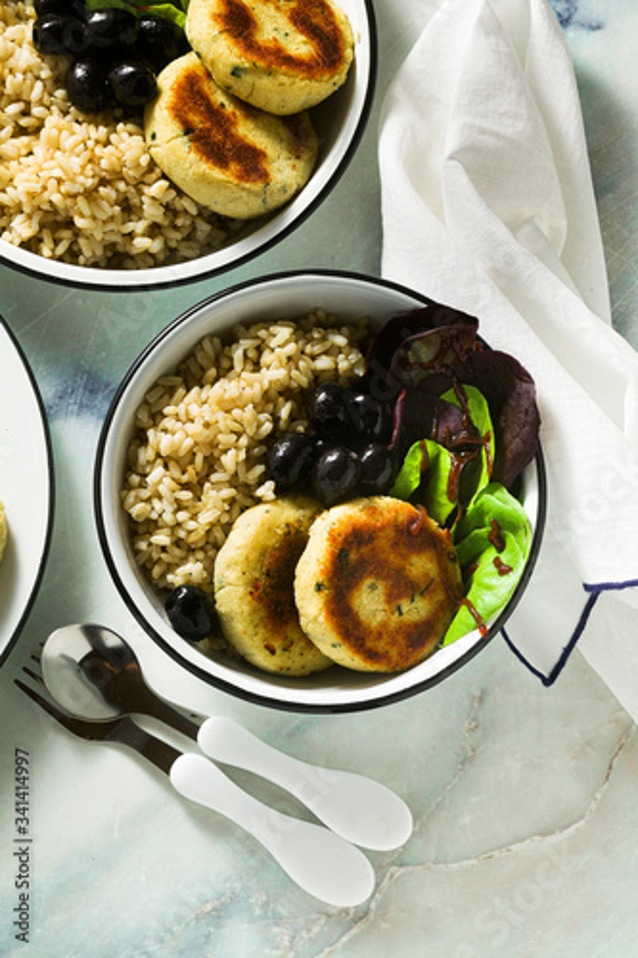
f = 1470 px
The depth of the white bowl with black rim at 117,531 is 51.3 centimeters.
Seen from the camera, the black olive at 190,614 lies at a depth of 50.6 centimeters.
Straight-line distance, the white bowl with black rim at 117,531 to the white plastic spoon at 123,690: 7.4 centimeters.
